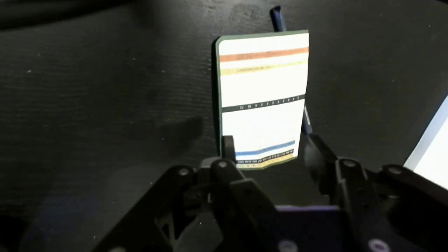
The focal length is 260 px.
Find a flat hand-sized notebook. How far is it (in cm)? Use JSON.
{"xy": [264, 84], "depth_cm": 26.8}
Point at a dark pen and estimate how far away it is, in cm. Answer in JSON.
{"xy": [277, 19], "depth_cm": 24.8}
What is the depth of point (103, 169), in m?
0.25
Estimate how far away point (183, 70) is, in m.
0.24
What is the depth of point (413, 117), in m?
0.38
